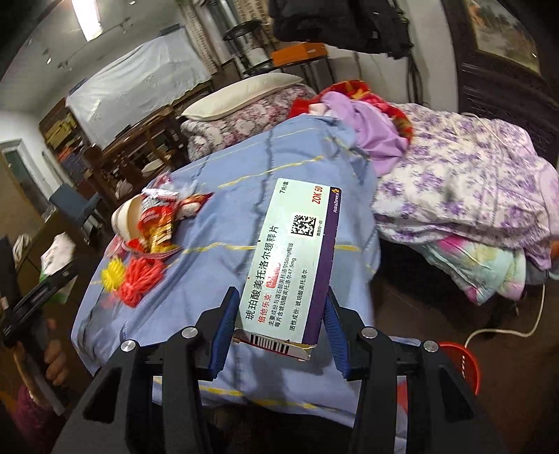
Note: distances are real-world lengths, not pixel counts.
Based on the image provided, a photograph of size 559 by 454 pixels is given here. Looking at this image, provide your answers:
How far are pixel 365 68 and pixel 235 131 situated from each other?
91.0 centimetres

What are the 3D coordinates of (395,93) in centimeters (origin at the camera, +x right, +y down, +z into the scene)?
(69.5, -87.7, 94.3)

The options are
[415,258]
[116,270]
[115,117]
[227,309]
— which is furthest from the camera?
[115,117]

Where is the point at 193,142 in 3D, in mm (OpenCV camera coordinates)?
(-483, -529, 1036)

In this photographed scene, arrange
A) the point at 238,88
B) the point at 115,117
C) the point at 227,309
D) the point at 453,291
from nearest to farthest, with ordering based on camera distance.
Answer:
the point at 227,309, the point at 453,291, the point at 238,88, the point at 115,117

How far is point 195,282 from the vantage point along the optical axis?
0.672 ft

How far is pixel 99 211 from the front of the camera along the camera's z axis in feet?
5.379

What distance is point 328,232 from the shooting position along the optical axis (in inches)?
4.94

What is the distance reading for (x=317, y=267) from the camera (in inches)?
4.59

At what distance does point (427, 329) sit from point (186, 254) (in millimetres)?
643

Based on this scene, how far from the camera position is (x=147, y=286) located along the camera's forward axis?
0.203 meters

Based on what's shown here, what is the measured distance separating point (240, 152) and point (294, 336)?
398 mm

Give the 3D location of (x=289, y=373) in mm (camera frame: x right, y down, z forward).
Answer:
(6, 89, 121)

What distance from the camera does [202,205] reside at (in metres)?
0.279

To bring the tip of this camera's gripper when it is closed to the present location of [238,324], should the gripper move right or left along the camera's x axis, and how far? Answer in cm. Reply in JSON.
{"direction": "left", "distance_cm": 2.4}

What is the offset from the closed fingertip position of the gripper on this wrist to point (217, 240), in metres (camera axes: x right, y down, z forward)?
(-0.072, -0.033, 0.104)

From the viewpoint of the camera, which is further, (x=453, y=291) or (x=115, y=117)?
(x=115, y=117)

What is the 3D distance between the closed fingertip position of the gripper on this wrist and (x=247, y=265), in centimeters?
7.6

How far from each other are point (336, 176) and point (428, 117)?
721mm

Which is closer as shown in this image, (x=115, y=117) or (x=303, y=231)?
(x=303, y=231)

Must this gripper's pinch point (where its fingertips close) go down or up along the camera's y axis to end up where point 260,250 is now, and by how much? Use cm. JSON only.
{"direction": "up", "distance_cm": 2.9}

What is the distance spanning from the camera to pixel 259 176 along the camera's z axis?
0.306 m

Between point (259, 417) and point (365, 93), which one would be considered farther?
point (365, 93)

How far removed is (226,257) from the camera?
21.3cm

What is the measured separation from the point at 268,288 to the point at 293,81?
1.393 m

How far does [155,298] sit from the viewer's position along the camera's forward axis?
203 mm

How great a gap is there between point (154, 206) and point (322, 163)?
0.753ft
